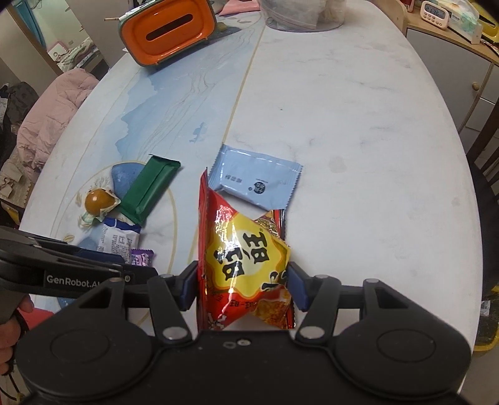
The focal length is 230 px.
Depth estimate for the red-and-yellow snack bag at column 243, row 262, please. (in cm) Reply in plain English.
Looking through the camera, the red-and-yellow snack bag at column 243, row 262 is about 11.8cm away.
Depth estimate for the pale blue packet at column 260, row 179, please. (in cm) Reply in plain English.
Looking through the camera, the pale blue packet at column 260, row 179 is about 22.0cm away.
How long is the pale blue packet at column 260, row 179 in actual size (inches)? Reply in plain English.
The actual length of the pale blue packet at column 260, row 179 is close to 3.3in.
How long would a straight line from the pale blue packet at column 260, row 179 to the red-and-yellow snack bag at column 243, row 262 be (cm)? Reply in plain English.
The 3D distance between the pale blue packet at column 260, row 179 and the red-and-yellow snack bag at column 243, row 262 comes to 11.8cm.
